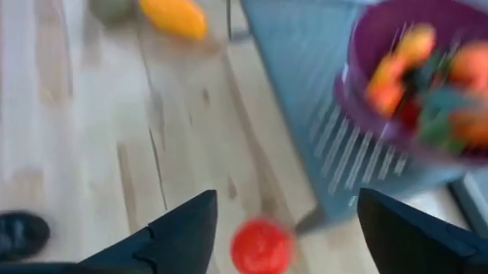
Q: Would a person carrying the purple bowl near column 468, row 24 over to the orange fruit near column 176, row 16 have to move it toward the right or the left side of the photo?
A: left
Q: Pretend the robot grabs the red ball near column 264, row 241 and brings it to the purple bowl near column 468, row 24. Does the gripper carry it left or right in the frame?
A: right
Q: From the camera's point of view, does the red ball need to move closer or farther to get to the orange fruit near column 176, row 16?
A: farther
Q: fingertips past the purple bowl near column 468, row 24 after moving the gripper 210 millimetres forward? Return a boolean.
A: true
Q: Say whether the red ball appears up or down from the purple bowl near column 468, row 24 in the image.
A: down
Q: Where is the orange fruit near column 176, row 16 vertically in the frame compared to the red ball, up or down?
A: up
